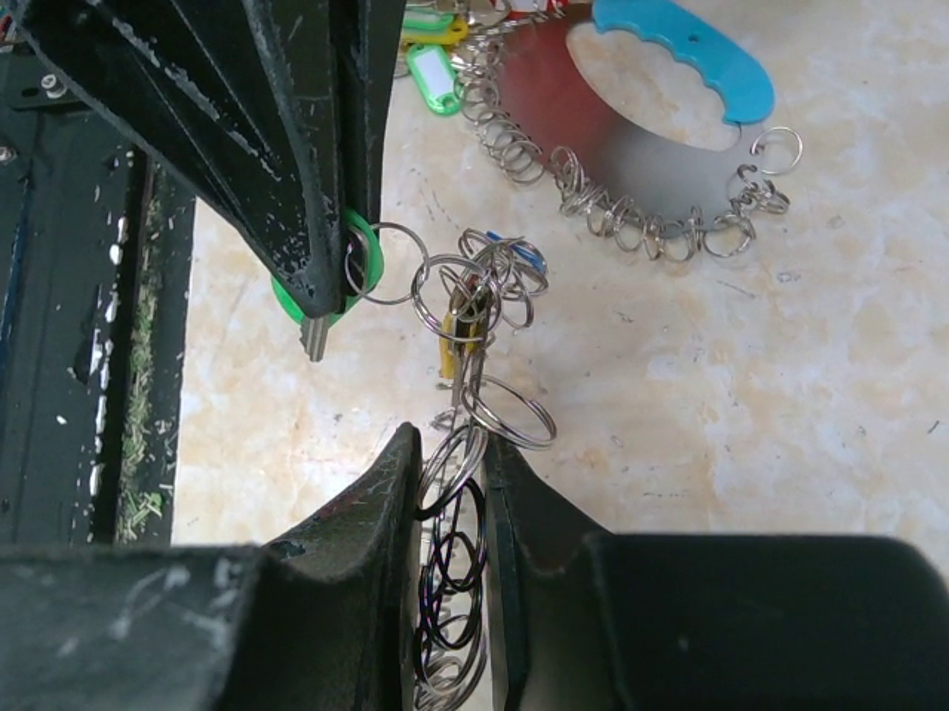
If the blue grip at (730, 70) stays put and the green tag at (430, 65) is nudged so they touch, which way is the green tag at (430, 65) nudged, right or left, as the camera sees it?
right
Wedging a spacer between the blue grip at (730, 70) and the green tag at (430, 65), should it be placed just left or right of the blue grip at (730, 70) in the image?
left
